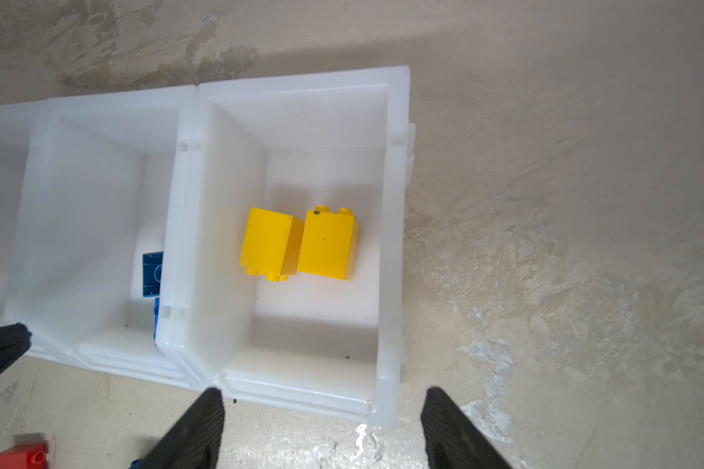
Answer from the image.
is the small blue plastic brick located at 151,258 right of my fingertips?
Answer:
no
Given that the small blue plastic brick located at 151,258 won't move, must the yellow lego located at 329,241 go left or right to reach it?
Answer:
left
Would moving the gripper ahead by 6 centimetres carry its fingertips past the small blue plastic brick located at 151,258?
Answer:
no
